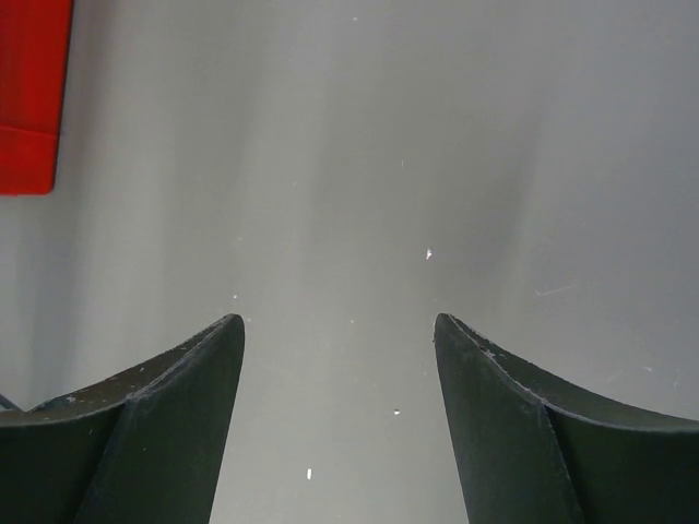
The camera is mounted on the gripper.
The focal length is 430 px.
Can you see the bin? Write 1 for yes and 0 for no. 1
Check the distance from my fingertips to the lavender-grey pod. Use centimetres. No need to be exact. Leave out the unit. not in the image
